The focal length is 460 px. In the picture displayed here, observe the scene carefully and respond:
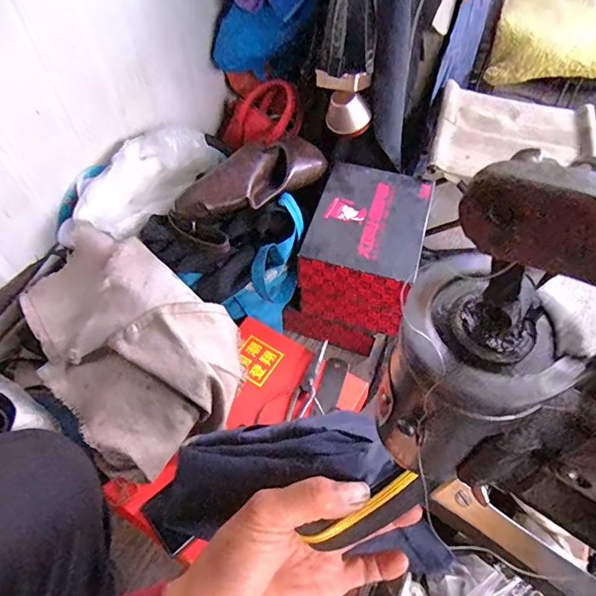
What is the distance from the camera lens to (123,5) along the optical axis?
597 mm

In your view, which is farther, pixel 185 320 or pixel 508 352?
pixel 185 320

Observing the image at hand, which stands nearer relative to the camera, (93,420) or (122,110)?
(93,420)

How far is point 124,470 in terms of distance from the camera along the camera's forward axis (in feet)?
1.764

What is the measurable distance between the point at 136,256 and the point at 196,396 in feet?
0.657

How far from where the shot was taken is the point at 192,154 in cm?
69.3

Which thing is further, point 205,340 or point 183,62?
point 183,62

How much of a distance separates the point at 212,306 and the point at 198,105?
416 millimetres

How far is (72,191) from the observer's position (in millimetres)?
661

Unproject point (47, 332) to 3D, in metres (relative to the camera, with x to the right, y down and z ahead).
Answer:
(-0.327, 0.045, 0.592)

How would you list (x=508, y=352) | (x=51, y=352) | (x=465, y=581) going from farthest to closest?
(x=51, y=352) > (x=465, y=581) > (x=508, y=352)

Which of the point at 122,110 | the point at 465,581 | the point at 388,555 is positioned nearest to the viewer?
the point at 388,555

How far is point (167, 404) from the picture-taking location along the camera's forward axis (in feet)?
1.795

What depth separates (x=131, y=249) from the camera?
23.43 inches

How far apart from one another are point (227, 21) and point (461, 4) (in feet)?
1.201

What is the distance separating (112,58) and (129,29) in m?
0.045

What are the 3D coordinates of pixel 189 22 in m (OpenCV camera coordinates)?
(-0.169, -0.430, 0.714)

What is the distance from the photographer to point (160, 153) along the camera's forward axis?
67.8cm

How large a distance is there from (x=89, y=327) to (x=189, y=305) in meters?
0.130

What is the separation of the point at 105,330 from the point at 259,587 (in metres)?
0.420

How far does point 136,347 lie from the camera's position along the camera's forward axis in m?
0.562

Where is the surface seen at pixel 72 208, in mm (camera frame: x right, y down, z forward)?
(-317, -125, 640)

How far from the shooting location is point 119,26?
1.957ft
